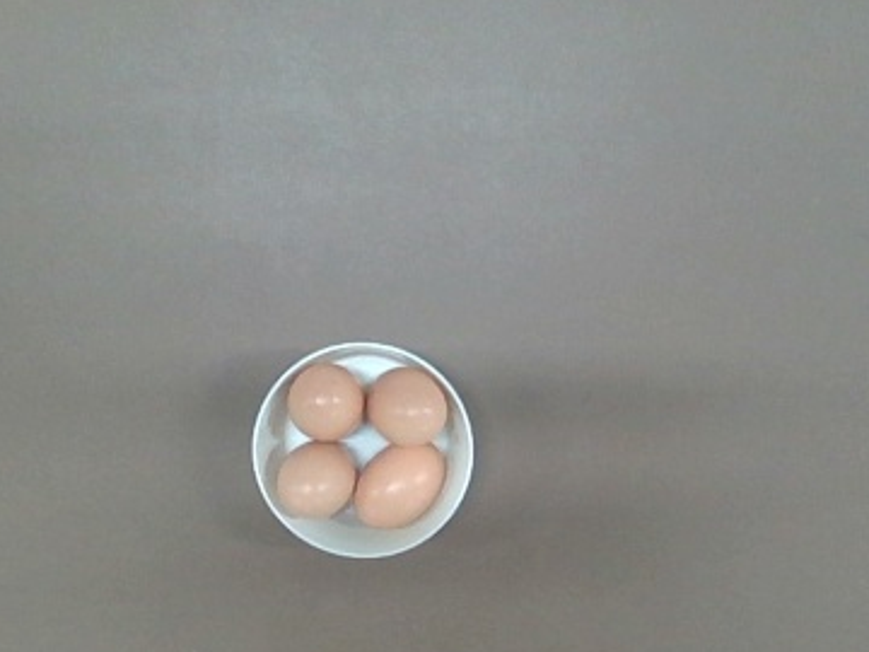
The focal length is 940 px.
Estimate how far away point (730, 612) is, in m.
0.563
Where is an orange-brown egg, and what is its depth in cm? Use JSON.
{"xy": [315, 489], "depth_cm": 49.6}
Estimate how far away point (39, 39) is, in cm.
51.8
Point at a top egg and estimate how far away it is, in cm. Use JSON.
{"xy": [404, 409], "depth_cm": 49.3}
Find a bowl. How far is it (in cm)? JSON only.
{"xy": [346, 537], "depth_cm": 51.6}
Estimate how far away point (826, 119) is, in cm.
51.8
